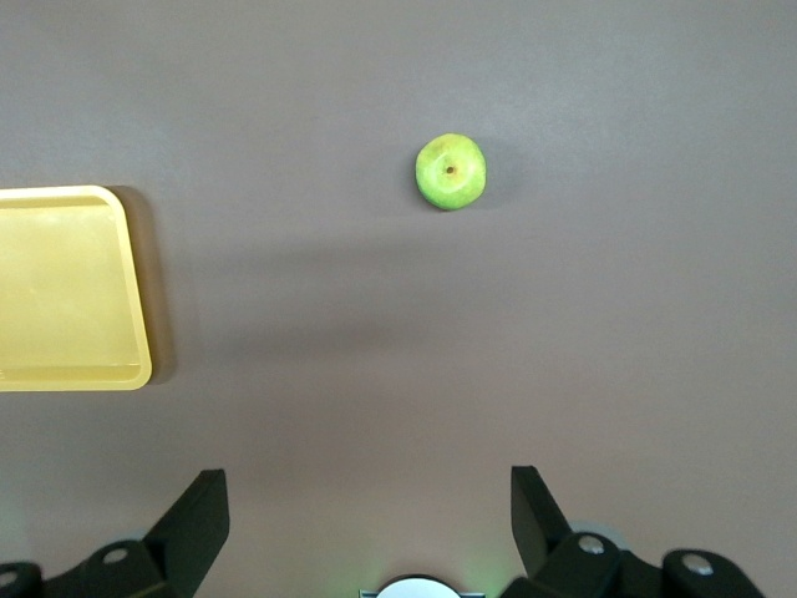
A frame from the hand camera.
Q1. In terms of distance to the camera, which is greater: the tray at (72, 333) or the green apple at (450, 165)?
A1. the tray

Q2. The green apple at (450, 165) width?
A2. 0.073 meters

